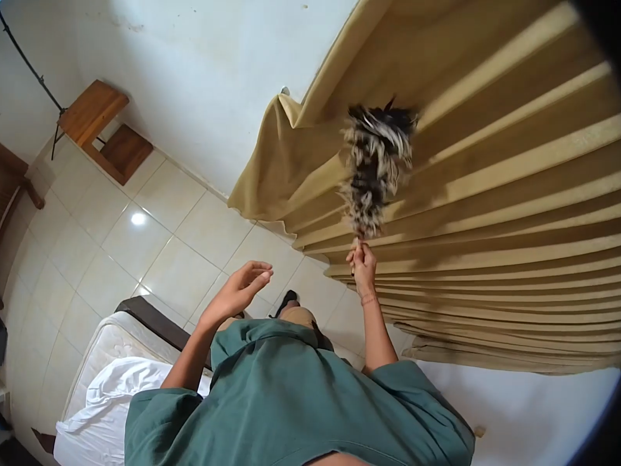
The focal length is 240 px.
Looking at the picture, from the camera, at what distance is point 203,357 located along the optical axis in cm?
37.2

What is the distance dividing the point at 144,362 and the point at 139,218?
99.7 centimetres

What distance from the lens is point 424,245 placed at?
712 millimetres

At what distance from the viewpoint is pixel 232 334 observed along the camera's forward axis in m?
0.558

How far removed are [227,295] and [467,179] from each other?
20.64 inches

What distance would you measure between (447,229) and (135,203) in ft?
5.613

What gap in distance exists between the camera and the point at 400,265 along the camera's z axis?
0.873 meters

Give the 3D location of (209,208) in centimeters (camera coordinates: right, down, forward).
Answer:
(-64.4, -15.6, 143.6)

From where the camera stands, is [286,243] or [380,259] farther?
[286,243]

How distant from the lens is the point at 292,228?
1.501 meters

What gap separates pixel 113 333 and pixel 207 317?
0.792 m

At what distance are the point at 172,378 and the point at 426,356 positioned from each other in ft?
6.791

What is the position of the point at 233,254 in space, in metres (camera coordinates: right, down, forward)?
(-0.486, 0.134, 1.449)

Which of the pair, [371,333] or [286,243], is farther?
[286,243]

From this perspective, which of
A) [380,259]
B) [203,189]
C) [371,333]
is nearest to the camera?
[371,333]

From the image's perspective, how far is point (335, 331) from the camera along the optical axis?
1.472 metres

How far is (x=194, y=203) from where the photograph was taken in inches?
56.08

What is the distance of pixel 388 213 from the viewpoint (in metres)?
0.647

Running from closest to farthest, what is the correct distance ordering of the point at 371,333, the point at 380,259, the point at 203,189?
1. the point at 371,333
2. the point at 380,259
3. the point at 203,189

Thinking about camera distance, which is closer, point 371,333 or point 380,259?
point 371,333

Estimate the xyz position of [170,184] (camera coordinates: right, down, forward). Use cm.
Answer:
(-93.5, -33.3, 138.9)

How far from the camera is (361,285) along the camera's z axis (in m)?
0.585

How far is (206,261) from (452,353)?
6.048ft
